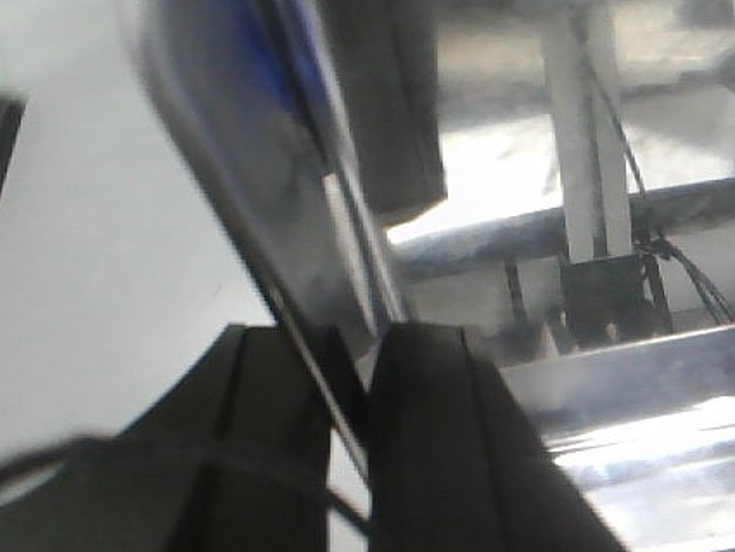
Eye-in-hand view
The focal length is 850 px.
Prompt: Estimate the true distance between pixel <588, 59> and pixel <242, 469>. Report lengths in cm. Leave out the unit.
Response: 11.3

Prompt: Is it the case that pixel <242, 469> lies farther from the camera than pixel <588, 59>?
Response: Nope

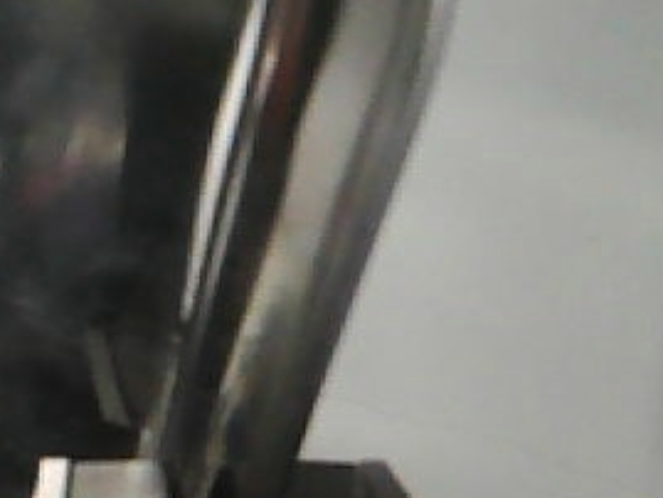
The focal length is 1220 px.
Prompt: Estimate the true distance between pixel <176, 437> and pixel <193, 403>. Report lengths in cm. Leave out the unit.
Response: 1.0

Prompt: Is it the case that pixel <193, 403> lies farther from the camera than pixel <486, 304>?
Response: Nope

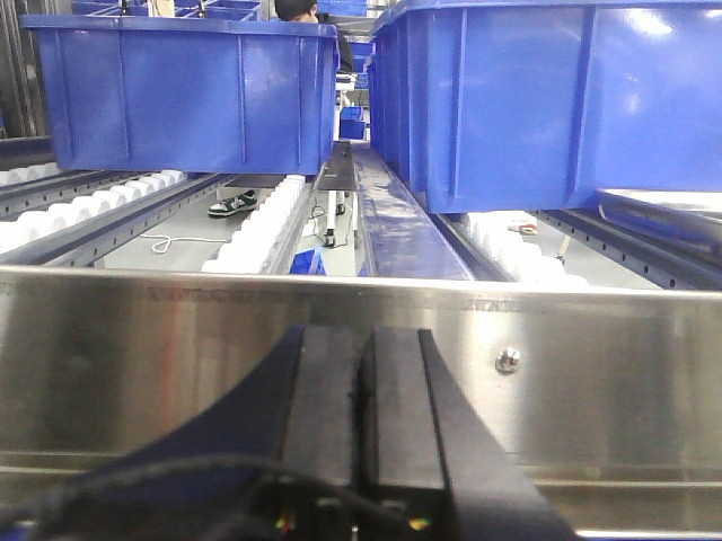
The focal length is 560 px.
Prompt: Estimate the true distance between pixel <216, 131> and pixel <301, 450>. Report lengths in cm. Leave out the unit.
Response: 63.1

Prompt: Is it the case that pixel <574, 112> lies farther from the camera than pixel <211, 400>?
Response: Yep

